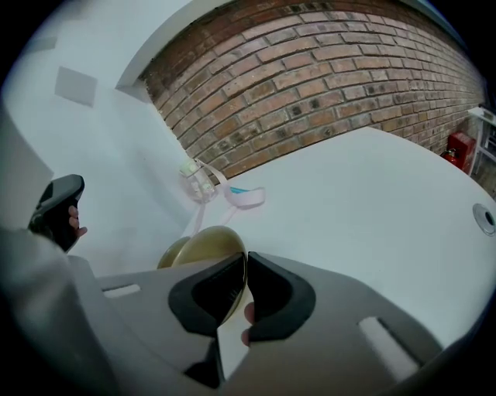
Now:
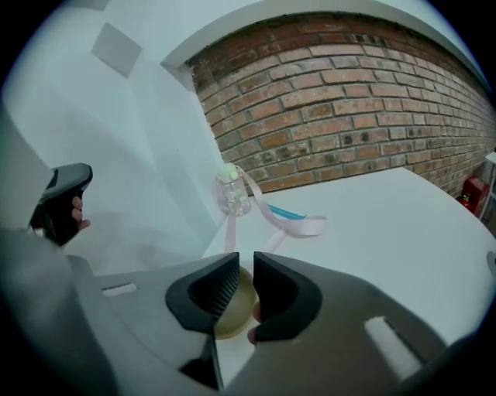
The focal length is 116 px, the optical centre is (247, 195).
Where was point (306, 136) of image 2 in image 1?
[253, 117]
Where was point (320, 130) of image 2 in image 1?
[265, 108]
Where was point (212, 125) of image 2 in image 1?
[172, 128]
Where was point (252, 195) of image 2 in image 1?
[218, 182]
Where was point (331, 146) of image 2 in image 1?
[280, 121]
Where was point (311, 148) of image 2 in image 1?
[261, 128]
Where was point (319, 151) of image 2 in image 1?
[270, 129]
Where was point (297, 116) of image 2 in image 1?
[241, 101]
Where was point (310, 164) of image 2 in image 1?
[264, 142]
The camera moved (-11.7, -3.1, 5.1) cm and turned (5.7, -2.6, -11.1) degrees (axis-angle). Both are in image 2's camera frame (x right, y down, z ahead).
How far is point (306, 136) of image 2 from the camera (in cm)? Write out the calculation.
In image 1: (253, 117)
Lens distortion: too large to triangulate
Estimated depth ≈ 37.0 cm
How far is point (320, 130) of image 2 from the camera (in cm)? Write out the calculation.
In image 1: (265, 108)
Lens distortion: too large to triangulate
Estimated depth ≈ 34.6 cm
